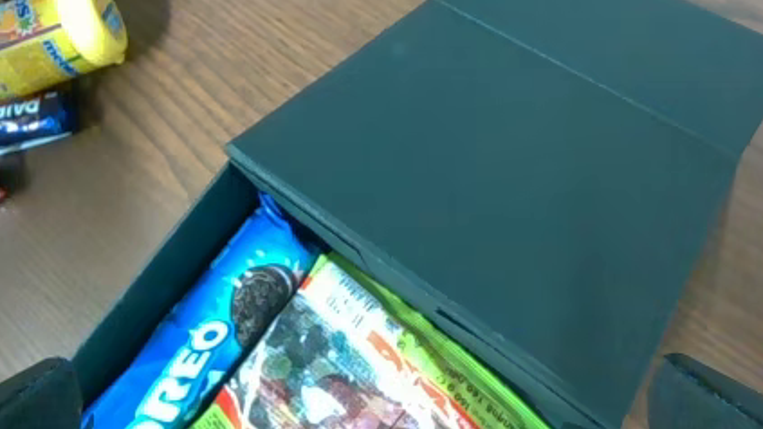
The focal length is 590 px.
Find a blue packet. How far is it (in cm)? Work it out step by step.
Pixel: (213, 325)
Edges: (152, 335), (216, 387)
Size in pixels = √((216 − 152)² + (387 − 335)²) = 82 px
Actual size ≈ 4.1 cm
Distance from the camera = focal length × actual size / size in pixels = 590 × 4.1 / 82 = 29.5 cm
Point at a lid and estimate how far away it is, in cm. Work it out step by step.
Pixel: (507, 152)
Edges: (341, 64), (703, 240)
Size in pixels = √((703 − 341)² + (240 − 64)²) = 403 px
Actual size ≈ 20.0 cm
Distance from the camera = focal length × actual size / size in pixels = 590 × 20.0 / 403 = 29.3 cm
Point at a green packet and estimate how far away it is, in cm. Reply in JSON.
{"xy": [363, 422], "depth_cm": 27.9}
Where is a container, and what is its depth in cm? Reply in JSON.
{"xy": [49, 36], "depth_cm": 35.3}
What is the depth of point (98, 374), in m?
0.274
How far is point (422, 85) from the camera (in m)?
0.318
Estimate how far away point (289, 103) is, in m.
0.295
